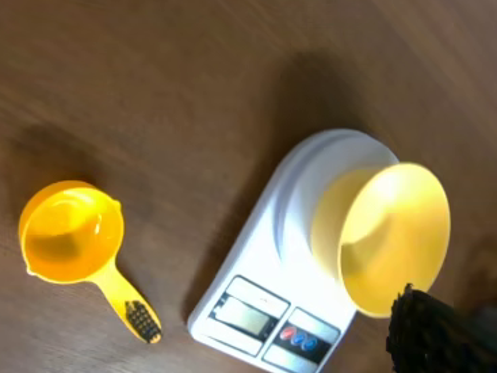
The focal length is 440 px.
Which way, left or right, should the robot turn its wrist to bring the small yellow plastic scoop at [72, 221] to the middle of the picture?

left

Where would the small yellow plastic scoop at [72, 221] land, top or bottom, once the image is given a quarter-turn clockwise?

top

